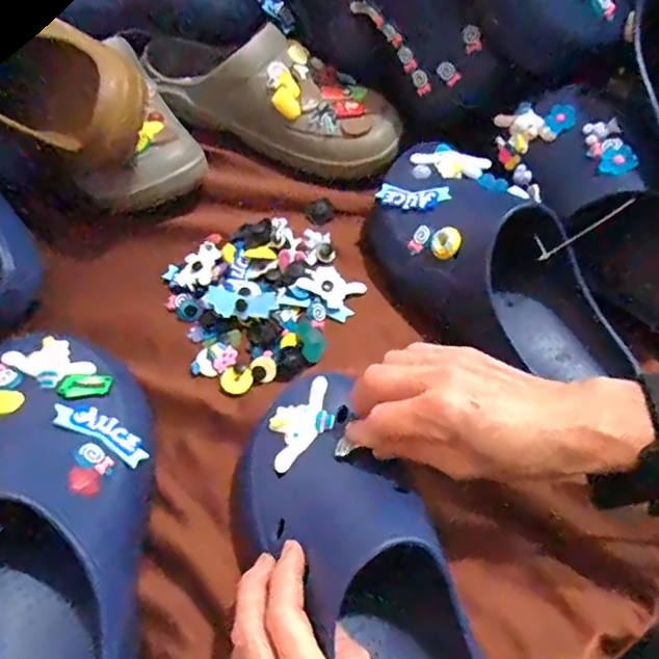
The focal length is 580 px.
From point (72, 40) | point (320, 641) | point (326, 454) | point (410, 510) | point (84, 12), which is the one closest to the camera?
point (320, 641)

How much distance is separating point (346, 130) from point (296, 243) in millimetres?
116

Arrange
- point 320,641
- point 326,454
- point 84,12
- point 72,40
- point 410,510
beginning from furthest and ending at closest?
point 84,12
point 72,40
point 326,454
point 410,510
point 320,641

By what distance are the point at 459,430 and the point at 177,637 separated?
8.83 inches

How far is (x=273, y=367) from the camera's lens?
17.96 inches

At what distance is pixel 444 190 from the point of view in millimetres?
469

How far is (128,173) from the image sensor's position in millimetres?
511

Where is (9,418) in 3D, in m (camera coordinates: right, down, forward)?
(-0.207, 0.058, 0.376)

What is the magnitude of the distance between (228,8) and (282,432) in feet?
1.42

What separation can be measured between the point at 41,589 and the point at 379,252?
35.6 centimetres

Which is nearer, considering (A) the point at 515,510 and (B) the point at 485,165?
(A) the point at 515,510

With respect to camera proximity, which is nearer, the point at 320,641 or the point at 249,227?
the point at 320,641

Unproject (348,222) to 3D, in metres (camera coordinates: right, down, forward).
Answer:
(0.018, -0.100, 0.542)

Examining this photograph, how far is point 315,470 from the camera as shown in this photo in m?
0.36

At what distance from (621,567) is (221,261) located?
0.38 m

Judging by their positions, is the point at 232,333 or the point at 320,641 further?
the point at 232,333

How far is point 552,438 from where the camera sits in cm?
30.2

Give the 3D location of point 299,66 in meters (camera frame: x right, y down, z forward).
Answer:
(-0.028, -0.249, 0.549)

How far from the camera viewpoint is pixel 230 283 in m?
0.50

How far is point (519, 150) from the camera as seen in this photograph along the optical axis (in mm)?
502

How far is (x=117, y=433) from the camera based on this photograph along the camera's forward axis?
0.38 m

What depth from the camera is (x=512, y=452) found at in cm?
30.4

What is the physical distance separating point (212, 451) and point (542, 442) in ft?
0.78
